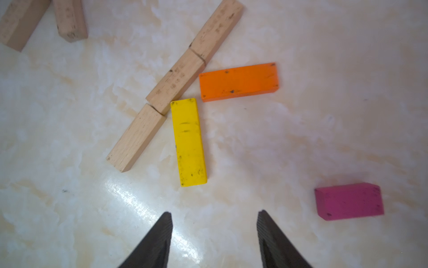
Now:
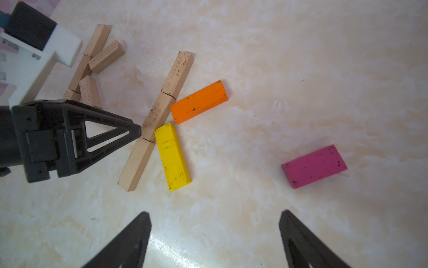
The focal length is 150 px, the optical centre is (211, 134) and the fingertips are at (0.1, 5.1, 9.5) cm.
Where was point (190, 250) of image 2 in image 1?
[192, 251]
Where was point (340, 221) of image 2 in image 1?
[353, 257]
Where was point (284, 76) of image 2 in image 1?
[346, 86]
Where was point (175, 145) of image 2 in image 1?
[197, 131]
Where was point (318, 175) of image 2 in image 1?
[353, 213]
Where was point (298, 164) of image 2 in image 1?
[337, 196]
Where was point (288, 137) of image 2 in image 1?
[330, 160]
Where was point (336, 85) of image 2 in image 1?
[397, 119]
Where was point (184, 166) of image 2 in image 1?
[204, 160]
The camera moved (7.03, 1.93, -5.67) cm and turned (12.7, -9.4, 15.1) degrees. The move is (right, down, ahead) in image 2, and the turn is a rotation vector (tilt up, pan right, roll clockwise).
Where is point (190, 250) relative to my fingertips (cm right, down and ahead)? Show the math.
In image 1: (192, 251)
Lens distortion: small
With the camera's turn undone = (192, 251) rotated by (-12.7, 9.4, -15.1) degrees = (259, 316)
Shift in x = 259 - 190 = 69 px
Pixels from centre = 259 - 211 = 48 px
Depth = (focal length * move right - pixels from centre * move ahead) / shift = (150 * 7.03 - 48 * (-5.67)) / 69 = (1054.5 - (-272.16)) / 69 = 1326.66 / 69 = 19.2 cm
Right of the camera ≈ -2.7 cm
Down from the camera ≈ 13.8 cm
Offset = (right, down, depth) - fingertips = (-2.7, 13.8, 19.2) - (0.1, 5.1, 9.5) = (-2.8, 8.7, 9.7) cm
Between the fingers? no
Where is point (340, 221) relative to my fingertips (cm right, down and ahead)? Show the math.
In image 1: (353, 257)
Lens distortion: small
With the camera's turn undone = (353, 257) rotated by (-12.7, 9.4, -15.1) degrees = (511, 299)
Shift in x = 511 - 340 = 171 px
Pixels from centre = 511 - 211 = 300 px
Depth = (focal length * move right - pixels from centre * move ahead) / shift = (150 * 7.03 - 300 * (-5.67)) / 171 = (1054.5 - (-1701)) / 171 = 2755.5 / 171 = 16.1 cm
Right of the camera ≈ 13.8 cm
Down from the camera ≈ 8.7 cm
Offset = (right, down, depth) - fingertips = (13.8, 8.7, 16.1) - (0.1, 5.1, 9.5) = (13.7, 3.6, 6.6) cm
Between the fingers? no
